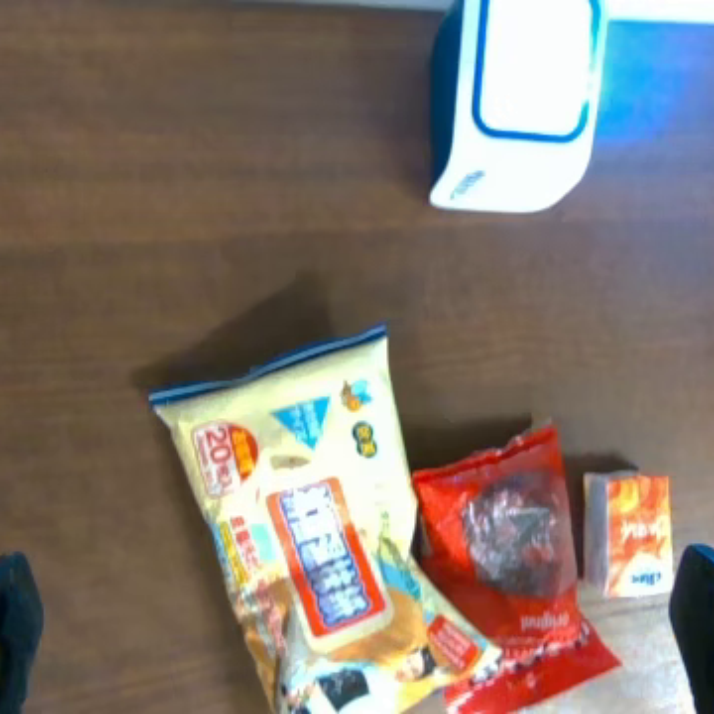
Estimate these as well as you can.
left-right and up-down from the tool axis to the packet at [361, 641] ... 0.1 centimeters right, 21.2 centimeters down
